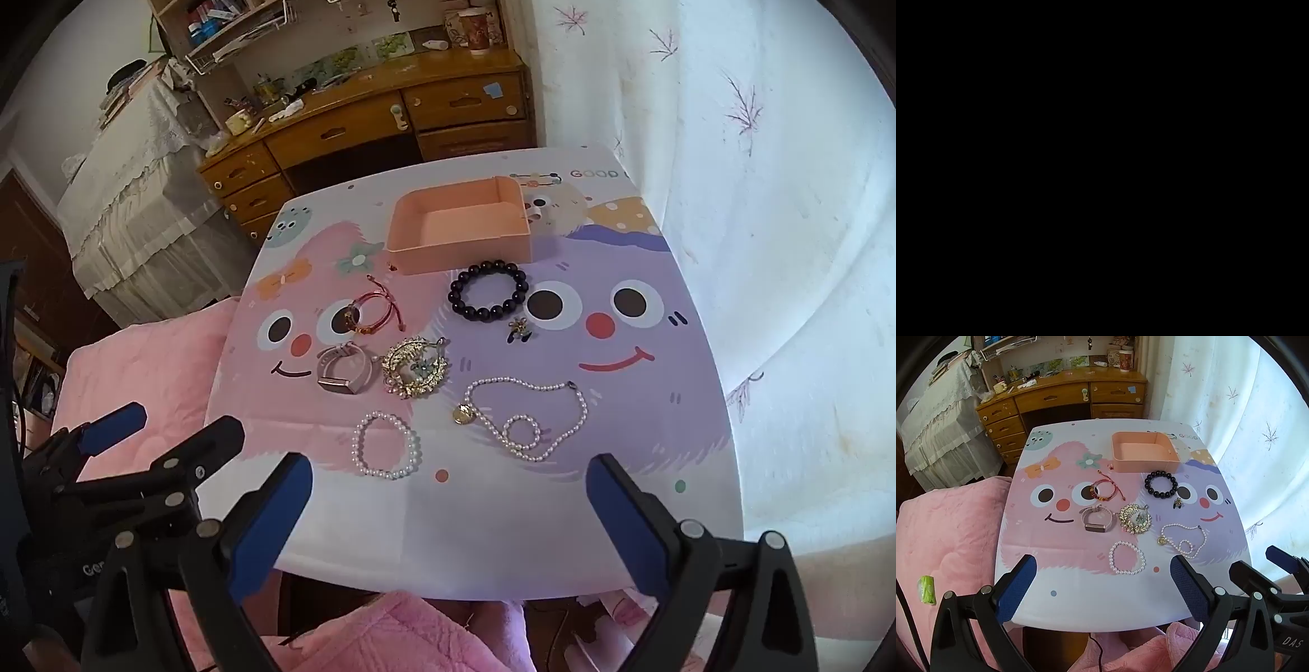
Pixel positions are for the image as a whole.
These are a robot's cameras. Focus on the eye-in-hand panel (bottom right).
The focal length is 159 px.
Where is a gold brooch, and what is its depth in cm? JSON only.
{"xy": [1135, 518], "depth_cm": 34.6}
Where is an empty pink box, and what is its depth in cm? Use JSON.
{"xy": [1144, 454], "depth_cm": 43.8}
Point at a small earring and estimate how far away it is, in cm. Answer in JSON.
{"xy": [1177, 502], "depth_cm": 35.6}
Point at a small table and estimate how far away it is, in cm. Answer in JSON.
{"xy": [1076, 607], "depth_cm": 26.5}
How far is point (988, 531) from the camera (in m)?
0.504
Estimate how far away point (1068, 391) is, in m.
0.734
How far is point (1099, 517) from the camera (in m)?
0.351
